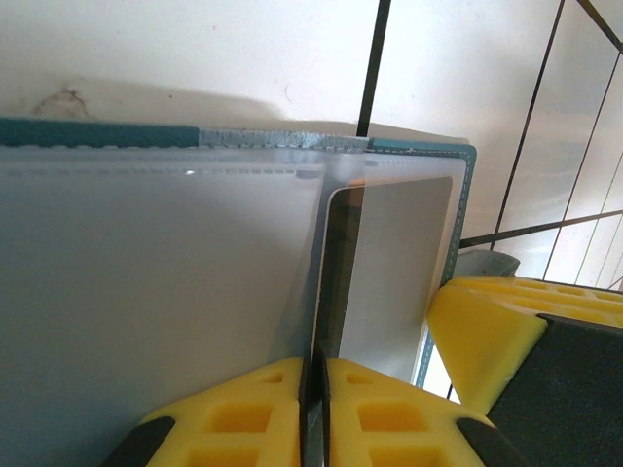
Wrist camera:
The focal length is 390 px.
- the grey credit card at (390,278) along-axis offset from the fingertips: 1.7 centimetres
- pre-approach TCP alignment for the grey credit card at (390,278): Right: 2.0 centimetres and up: 1.7 centimetres
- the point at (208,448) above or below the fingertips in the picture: Below
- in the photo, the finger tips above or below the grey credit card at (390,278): Below
